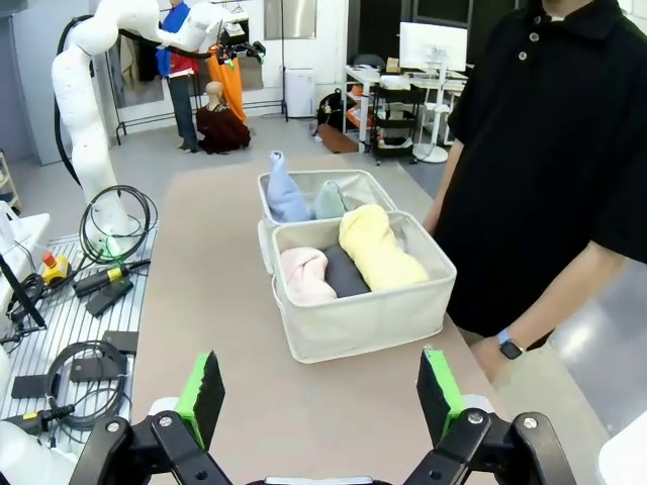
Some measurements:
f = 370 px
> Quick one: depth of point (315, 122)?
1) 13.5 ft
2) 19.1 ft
1) 13.5 ft
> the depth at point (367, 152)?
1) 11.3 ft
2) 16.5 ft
1) 11.3 ft
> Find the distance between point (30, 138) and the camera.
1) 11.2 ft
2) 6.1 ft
1) 11.2 ft
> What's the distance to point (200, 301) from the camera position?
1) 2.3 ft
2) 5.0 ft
1) 2.3 ft
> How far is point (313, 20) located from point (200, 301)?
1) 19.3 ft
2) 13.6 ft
2) 13.6 ft
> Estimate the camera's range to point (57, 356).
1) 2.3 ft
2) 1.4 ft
1) 2.3 ft
